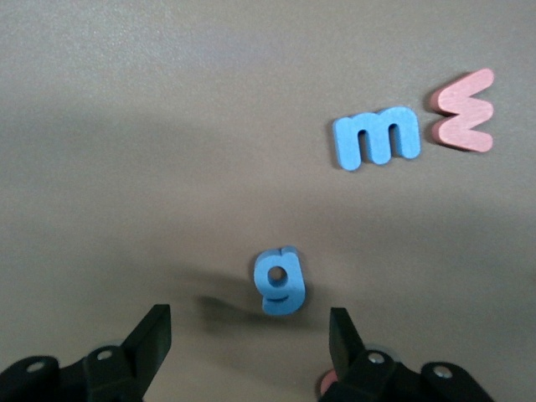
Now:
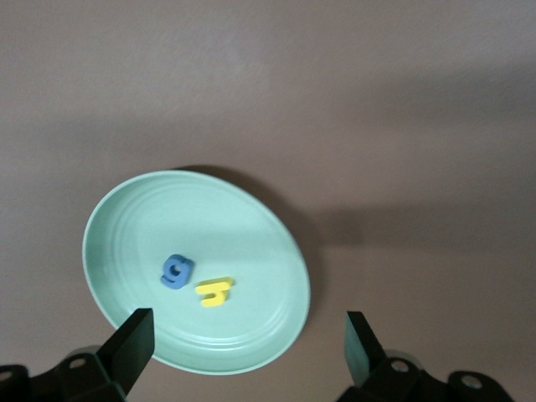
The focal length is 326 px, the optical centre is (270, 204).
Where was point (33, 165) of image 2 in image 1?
out of view
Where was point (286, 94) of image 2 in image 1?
out of view
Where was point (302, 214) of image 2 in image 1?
out of view
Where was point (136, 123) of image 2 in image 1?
out of view
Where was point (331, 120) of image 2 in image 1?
out of view
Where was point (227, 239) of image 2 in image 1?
out of view
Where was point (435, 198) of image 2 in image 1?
out of view
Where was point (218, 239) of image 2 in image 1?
out of view
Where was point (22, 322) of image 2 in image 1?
out of view
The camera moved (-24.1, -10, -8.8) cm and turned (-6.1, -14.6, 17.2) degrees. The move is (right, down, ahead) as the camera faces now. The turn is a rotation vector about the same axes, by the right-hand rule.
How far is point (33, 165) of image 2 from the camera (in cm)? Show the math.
Same point in image 1: out of view, so can't triangulate
Depth ≈ 29.0 cm
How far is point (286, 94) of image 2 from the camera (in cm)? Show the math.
Same point in image 1: out of view, so can't triangulate
Depth ≈ 23.1 cm
